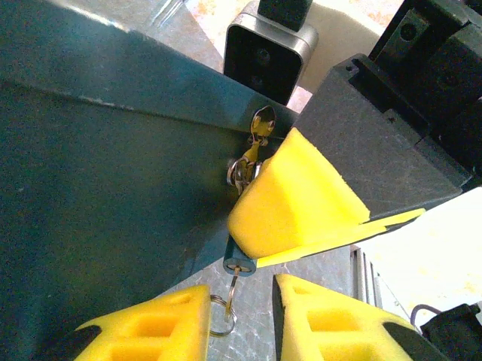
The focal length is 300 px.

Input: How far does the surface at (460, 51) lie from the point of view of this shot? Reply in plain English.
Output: The camera is separated from the surface at (460, 51) by 8.6 centimeters.
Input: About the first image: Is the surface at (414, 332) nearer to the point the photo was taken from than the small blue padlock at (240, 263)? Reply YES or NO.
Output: YES
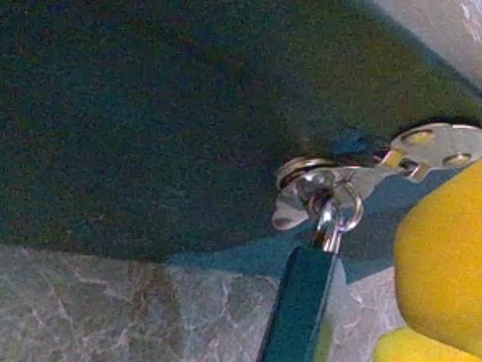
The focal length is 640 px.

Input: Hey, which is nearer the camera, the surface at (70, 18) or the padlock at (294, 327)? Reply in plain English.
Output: Comparing the surface at (70, 18) and the padlock at (294, 327), the smaller distance from the camera belongs to the surface at (70, 18).
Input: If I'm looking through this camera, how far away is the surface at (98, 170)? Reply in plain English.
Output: Along the camera's viewing axis, the surface at (98, 170) is 9.1 centimeters out.
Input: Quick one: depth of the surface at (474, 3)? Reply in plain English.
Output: Seen from the camera, the surface at (474, 3) lies at a depth of 11.4 centimeters.
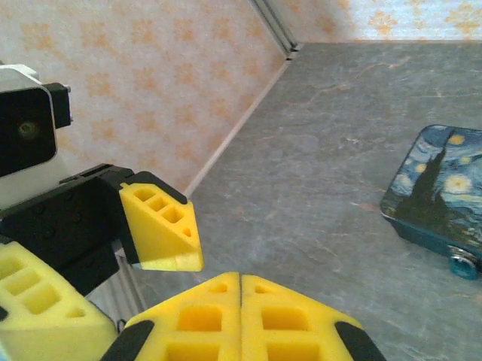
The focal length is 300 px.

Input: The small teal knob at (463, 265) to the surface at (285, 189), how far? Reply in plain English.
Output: The straight-line distance between the small teal knob at (463, 265) and the surface at (285, 189) is 28.6 centimeters.
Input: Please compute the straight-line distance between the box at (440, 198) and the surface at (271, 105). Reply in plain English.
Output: The actual distance between the box at (440, 198) and the surface at (271, 105) is close to 45.0 centimeters.
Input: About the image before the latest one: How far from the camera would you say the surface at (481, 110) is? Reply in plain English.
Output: In camera coordinates, the surface at (481, 110) has a depth of 9.6 centimeters.
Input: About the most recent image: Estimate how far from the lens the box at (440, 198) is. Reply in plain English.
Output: The picture puts the box at (440, 198) at a depth of 30.2 centimeters.
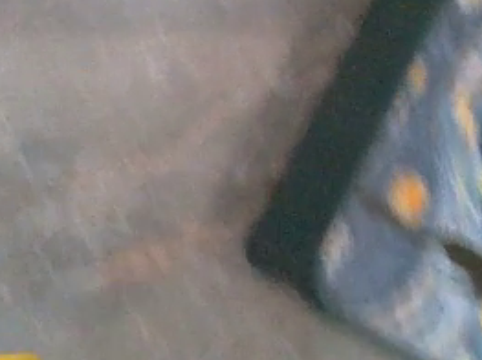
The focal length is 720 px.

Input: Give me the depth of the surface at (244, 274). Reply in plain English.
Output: The surface at (244, 274) appears at a camera distance of 26.9 centimeters.
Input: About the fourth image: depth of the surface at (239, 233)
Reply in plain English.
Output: The surface at (239, 233) sits 26.8 centimeters from the camera.
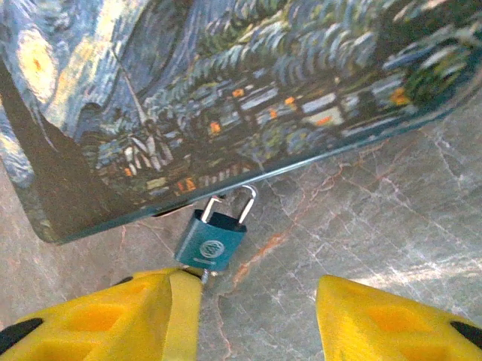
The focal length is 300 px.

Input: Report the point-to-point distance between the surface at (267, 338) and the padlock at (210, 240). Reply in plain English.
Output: The segment joining the surface at (267, 338) and the padlock at (210, 240) has a length of 9.7 centimeters.
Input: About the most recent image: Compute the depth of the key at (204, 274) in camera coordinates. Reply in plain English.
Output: The picture puts the key at (204, 274) at a depth of 14.0 centimeters.
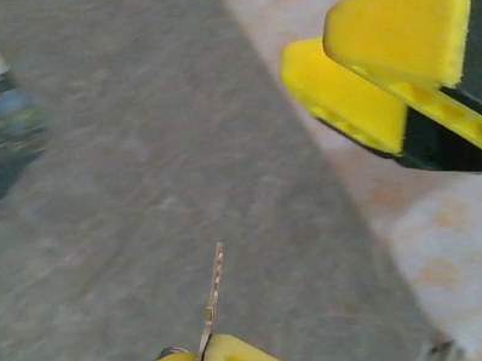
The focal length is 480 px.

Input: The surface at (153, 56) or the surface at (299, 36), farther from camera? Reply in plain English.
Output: Checking the surface at (153, 56) against the surface at (299, 36), the farther from the camera turns out to be the surface at (299, 36).
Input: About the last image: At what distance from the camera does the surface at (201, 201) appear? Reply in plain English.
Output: The picture puts the surface at (201, 201) at a depth of 51.1 centimeters.
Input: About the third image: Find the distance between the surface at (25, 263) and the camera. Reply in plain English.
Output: The surface at (25, 263) is at a depth of 11.9 centimeters.
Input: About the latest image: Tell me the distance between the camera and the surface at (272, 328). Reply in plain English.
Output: The surface at (272, 328) sits 49.1 centimeters from the camera.
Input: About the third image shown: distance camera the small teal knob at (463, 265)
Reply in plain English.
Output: The camera sees the small teal knob at (463, 265) at a depth of 30.1 centimeters.
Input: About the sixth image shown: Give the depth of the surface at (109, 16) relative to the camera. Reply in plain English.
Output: The surface at (109, 16) sits 55.9 centimeters from the camera.
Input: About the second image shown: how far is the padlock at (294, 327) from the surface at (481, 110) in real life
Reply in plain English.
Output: Straight-line distance, the surface at (481, 110) to the padlock at (294, 327): 4.3 centimeters.
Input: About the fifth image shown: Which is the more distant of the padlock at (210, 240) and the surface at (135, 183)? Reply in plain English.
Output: Of the padlock at (210, 240) and the surface at (135, 183), the one with the larger depth is the padlock at (210, 240).
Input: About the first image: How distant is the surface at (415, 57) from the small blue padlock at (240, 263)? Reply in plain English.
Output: The small blue padlock at (240, 263) and the surface at (415, 57) are 9.3 centimeters apart.
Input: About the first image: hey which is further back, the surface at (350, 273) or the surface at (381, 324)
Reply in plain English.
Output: Depth comparison of the surface at (350, 273) and the surface at (381, 324): the farther is the surface at (350, 273).
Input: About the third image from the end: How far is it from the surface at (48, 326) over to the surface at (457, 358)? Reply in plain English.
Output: The surface at (48, 326) and the surface at (457, 358) sit about 13.3 centimeters from each other.
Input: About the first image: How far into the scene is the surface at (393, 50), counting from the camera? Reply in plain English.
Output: The surface at (393, 50) lies at roughly 10.4 centimeters from the camera.
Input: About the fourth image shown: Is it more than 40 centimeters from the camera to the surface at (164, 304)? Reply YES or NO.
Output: NO
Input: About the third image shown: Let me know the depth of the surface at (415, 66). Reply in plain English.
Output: The distance from the camera to the surface at (415, 66) is 49.7 centimeters.
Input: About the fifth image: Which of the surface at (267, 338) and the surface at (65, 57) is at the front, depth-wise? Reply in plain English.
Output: For the surface at (267, 338) versus the surface at (65, 57), closer to the camera is the surface at (65, 57).
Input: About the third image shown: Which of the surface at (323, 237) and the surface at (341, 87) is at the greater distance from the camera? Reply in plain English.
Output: In terms of distance to the camera, between the surface at (323, 237) and the surface at (341, 87) the larger belongs to the surface at (341, 87).
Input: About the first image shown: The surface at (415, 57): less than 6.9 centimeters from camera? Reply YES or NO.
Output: NO
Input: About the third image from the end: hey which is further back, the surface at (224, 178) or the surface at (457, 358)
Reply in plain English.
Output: For the surface at (224, 178) versus the surface at (457, 358), the deeper object is the surface at (224, 178).
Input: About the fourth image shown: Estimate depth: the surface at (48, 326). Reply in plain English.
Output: The z-distance from the camera to the surface at (48, 326) is 25.2 centimeters.
